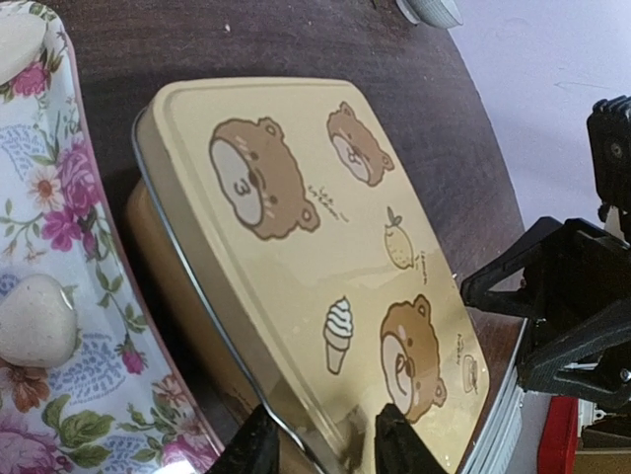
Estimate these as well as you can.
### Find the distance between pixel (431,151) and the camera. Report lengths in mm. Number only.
308

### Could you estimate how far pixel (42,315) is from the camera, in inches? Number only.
2.8

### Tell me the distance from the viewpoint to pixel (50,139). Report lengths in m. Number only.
0.091

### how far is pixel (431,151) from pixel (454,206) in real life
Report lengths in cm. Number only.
6.1

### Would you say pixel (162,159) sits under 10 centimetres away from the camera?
Yes.

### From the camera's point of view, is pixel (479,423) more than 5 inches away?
Yes.

